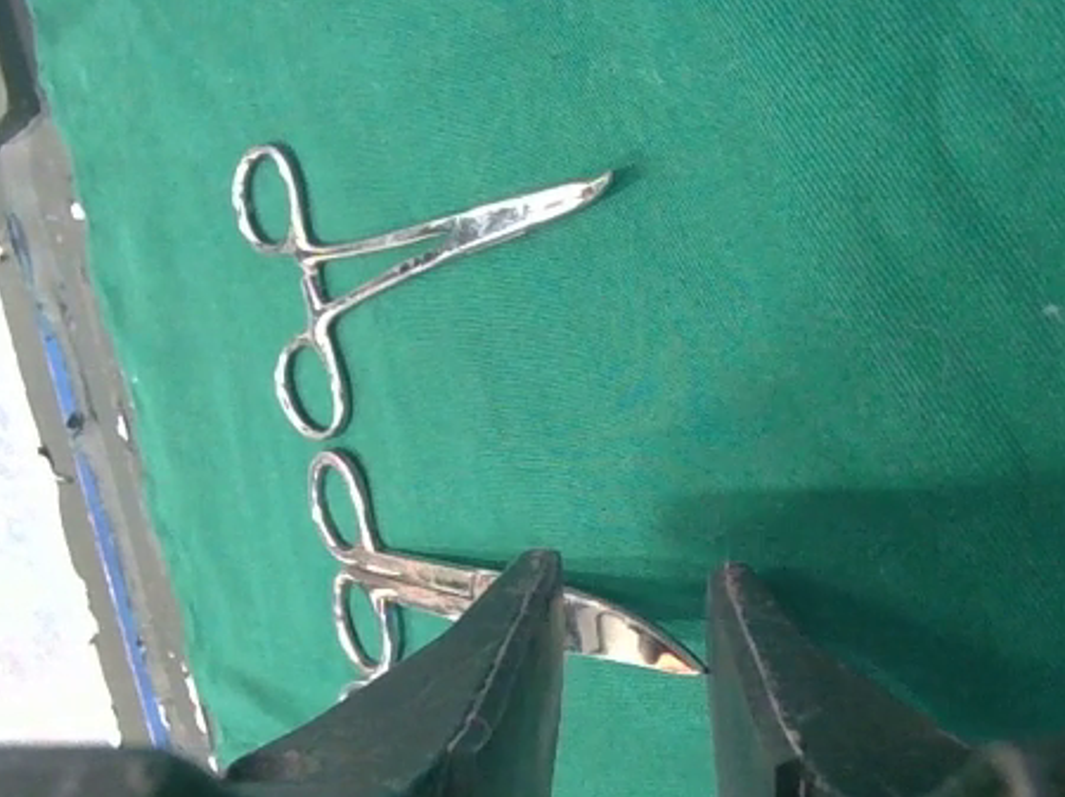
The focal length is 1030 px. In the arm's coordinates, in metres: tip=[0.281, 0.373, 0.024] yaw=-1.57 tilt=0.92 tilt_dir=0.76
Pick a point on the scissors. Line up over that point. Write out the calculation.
Scissors: at (505, 221)
Going straight down, the gripper lands at: (682, 562)
Offset right in the picture ≈ -0.036 m
Offset up in the picture ≈ 0.050 m
Picture right, in the arm's axes = (cos(yaw), sin(yaw)) = (cos(-1.57), sin(-1.57)) = (0.001, -1.000)
Picture up, in the arm's axes = (-sin(yaw), cos(yaw)) = (1.000, 0.001)
Move = offset right × picture right + offset up × picture up = -0.036 × (0.001, -1.000) + 0.050 × (1.000, 0.001) = (0.050, 0.036) m
Target = tip + move = (0.281, 0.373) + (0.050, 0.036) = (0.331, 0.409) m
Length of the move = √(0.050² + 0.036²) = 0.062 m
Lined up before moving (within 0.02 m)? 0.062 ≥ 0.02, so no
